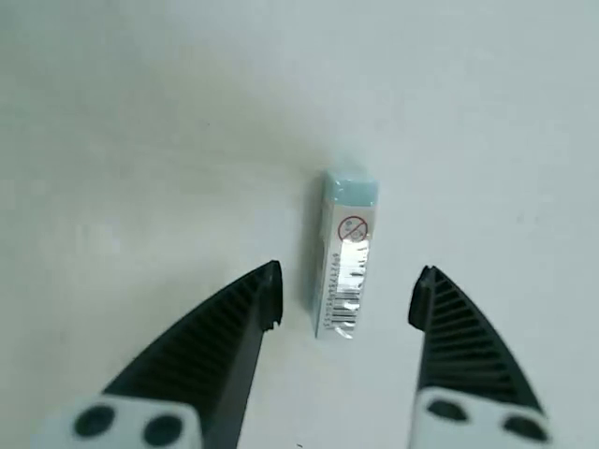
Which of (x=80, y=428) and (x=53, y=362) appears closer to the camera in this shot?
(x=80, y=428)

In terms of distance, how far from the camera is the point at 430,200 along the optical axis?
7.13 inches

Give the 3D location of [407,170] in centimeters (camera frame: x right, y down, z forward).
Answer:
(4.1, -2.2, 17.4)

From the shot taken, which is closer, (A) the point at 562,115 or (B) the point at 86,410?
(B) the point at 86,410

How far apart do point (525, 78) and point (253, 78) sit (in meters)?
0.109

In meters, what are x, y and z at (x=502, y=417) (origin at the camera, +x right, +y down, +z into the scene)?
(0.034, 0.034, 0.075)

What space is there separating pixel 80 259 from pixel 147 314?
3.4 centimetres

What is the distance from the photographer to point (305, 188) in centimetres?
17.1

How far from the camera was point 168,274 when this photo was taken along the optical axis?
0.172m

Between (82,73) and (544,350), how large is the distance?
9.43 inches

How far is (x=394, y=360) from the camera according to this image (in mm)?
203

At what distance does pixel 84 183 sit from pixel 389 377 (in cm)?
16.0

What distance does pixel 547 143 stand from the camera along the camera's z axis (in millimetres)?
182

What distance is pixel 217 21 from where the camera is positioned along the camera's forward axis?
5.82 inches

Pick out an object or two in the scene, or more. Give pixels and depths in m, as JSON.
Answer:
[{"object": "white table", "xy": [141, 112], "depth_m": 0.153}, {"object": "small eraser", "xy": [345, 247], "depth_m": 0.166}]

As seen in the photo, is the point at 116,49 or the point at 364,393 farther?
the point at 364,393

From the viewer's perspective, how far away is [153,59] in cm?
14.8

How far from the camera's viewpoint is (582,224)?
0.196m
